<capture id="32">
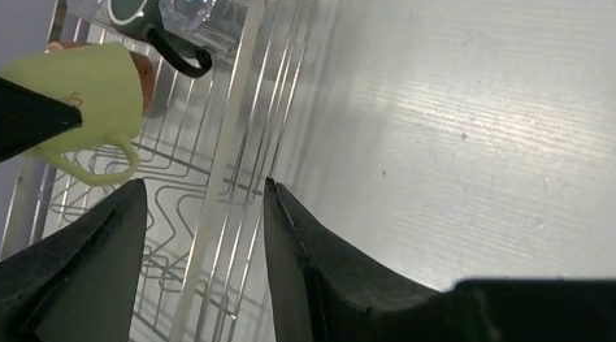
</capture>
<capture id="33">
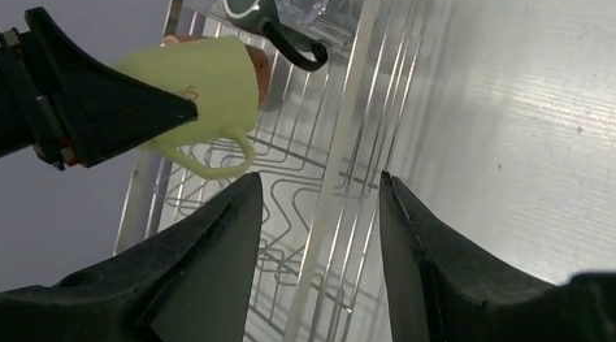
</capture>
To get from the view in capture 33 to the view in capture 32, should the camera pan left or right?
Right
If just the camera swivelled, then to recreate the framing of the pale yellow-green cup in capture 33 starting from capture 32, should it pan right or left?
Left
